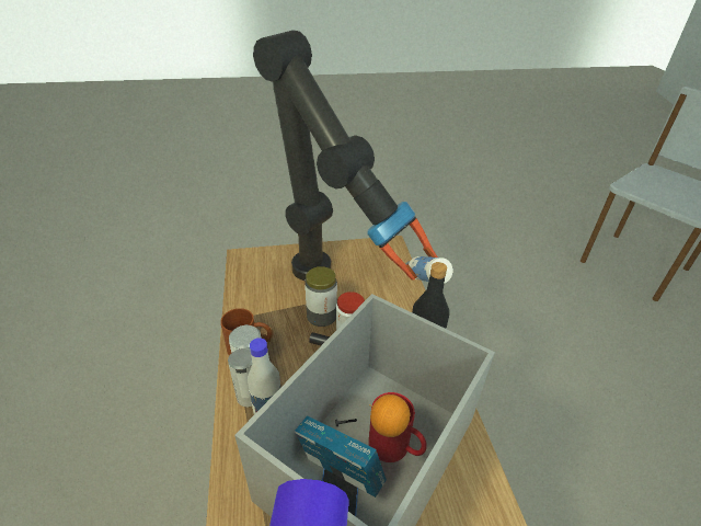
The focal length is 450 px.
What's the distance from my viewpoint to the can at (240, 374)?
About 886 mm
The box at (342, 455) — depth?
About 759 mm
distance from camera to the bottle at (262, 375)?
About 821 mm
Can you measure the jar at (321, 296) to the can at (240, 374)?
About 274 mm
Give the depth of the jar at (321, 296) relative to the camera.
About 1072 mm
Estimate, in the real 3D scene, the distance from the bottle at (262, 375) to the box at (342, 455).
About 198 mm
